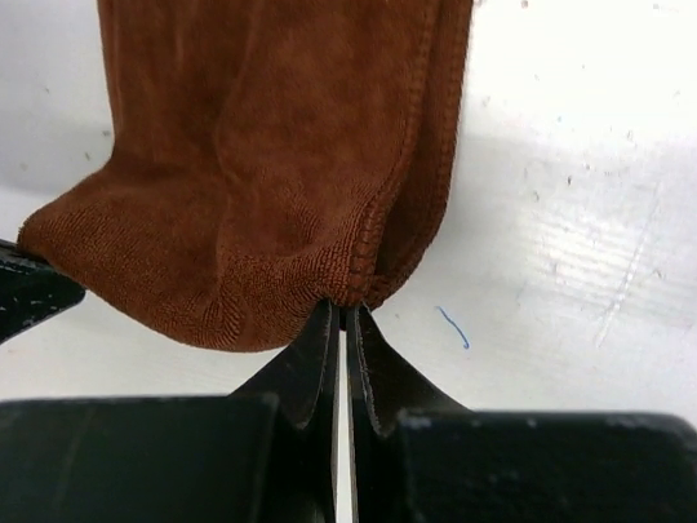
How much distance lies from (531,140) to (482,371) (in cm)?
10.5

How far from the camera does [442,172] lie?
0.202 metres

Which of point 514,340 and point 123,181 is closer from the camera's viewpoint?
point 123,181

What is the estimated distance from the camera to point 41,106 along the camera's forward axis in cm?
23.1

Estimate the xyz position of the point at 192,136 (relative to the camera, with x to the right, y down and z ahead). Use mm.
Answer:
(-66, -53, 213)

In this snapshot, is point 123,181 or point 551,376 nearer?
point 123,181

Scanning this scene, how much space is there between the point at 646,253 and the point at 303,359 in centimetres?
16.7

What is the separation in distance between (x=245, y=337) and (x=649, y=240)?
0.161 meters

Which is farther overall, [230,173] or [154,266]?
[230,173]

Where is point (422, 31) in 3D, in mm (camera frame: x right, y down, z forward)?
(28, -85, 186)

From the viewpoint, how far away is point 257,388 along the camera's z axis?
8.4 cm

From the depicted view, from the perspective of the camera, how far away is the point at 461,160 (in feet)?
0.671

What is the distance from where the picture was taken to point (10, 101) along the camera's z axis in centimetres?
23.3

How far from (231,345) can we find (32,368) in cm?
18.7

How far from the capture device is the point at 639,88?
0.184m

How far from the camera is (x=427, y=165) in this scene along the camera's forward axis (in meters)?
0.201

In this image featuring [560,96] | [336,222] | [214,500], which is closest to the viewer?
[214,500]

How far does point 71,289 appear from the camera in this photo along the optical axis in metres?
0.181

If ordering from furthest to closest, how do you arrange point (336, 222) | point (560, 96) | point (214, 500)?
point (560, 96), point (336, 222), point (214, 500)

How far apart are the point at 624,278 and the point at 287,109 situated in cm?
15.4

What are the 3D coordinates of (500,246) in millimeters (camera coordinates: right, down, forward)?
(63, -7, 213)

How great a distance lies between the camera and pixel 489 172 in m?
0.204

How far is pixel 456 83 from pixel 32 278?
166 mm
